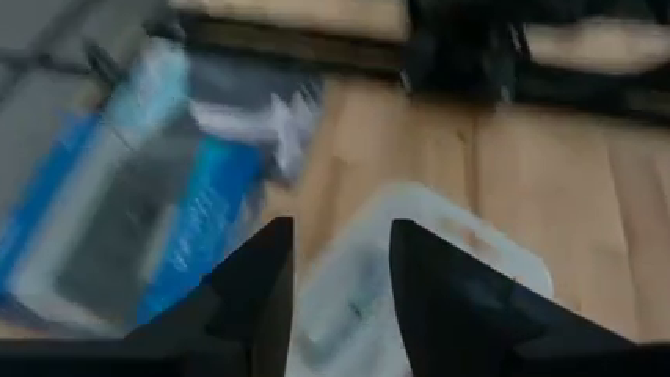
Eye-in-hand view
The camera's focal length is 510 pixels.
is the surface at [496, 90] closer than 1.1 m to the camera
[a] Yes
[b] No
a
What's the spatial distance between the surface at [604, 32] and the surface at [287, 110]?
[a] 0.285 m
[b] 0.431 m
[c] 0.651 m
b
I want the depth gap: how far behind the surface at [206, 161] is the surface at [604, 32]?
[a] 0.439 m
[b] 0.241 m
b
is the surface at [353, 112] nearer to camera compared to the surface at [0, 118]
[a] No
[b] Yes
b
